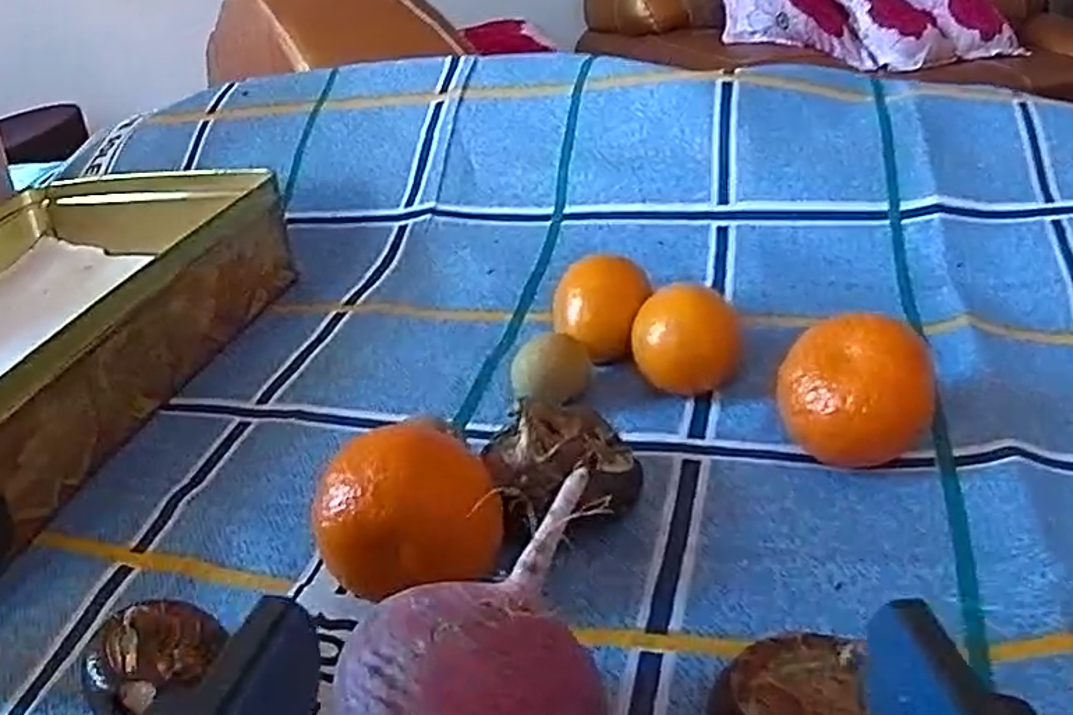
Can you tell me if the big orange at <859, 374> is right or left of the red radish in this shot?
Right

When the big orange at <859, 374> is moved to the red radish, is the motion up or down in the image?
Down

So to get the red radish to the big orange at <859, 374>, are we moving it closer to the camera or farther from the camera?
Farther

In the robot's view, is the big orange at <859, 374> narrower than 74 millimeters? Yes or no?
Yes

